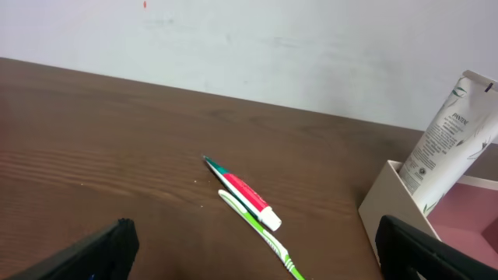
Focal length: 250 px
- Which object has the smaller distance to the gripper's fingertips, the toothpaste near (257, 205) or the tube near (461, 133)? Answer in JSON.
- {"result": "toothpaste"}
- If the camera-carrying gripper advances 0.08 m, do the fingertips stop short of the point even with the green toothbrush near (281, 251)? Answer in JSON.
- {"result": true}
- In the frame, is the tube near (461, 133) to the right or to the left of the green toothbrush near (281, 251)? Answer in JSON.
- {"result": "right"}
